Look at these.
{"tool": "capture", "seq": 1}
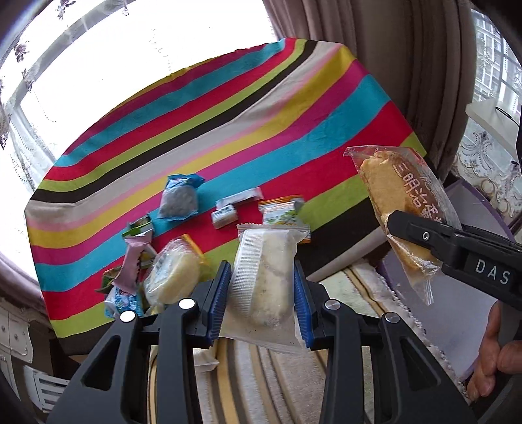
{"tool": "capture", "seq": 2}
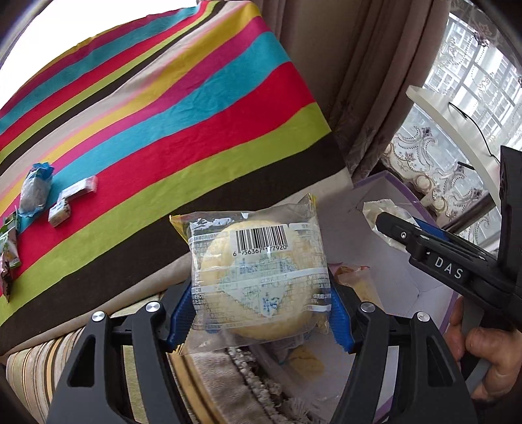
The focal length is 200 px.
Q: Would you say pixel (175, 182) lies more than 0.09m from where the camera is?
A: Yes
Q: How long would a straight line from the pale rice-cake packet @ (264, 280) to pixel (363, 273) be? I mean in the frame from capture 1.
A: 0.150m
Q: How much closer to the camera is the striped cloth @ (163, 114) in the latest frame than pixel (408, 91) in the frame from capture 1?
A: 0.335m
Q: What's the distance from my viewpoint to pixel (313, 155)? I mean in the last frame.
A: 0.225m
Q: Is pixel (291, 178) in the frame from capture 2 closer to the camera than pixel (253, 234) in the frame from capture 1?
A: No
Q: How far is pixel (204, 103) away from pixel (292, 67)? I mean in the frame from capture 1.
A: 0.260m
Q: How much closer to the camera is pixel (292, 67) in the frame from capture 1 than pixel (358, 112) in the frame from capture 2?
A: 0.237m
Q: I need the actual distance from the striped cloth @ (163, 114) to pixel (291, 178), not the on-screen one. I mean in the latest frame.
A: 0.209m
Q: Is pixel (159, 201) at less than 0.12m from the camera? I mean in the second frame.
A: No
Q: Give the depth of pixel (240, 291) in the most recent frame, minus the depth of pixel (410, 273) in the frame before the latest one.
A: -0.029m
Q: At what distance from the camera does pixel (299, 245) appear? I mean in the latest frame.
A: 0.096m
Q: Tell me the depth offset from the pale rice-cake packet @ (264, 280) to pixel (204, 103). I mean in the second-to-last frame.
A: 0.368m
